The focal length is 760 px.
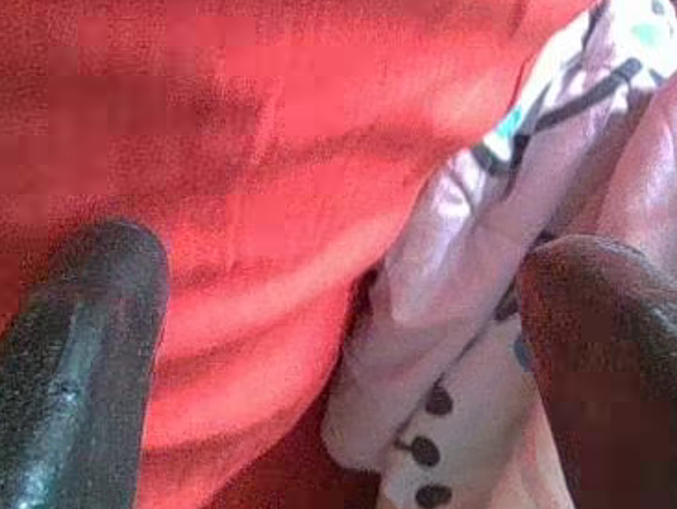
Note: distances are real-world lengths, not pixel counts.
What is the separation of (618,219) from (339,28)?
253 millimetres

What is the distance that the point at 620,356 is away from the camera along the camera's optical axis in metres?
0.08

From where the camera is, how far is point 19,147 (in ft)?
0.30

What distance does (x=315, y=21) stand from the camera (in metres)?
0.10

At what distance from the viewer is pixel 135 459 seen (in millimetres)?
84

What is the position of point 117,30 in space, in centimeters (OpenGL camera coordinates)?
(-2.6, 2.6, -8.5)

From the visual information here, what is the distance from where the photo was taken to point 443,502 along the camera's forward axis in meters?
0.39

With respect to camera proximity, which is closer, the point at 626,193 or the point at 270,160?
the point at 270,160

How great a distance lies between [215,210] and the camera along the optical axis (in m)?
0.12

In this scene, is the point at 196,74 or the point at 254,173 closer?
the point at 196,74

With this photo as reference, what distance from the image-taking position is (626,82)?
14.71 inches

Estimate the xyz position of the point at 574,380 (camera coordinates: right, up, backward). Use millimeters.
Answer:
(28, -15, -90)

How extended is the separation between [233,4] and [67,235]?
0.118 feet

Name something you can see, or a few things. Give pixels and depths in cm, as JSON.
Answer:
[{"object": "red cushion", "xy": [65, 23], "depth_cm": 8.2}]

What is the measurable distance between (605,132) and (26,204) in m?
0.32

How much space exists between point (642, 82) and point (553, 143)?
5.3 centimetres

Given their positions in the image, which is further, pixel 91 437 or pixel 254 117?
pixel 254 117

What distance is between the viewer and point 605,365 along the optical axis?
0.08m
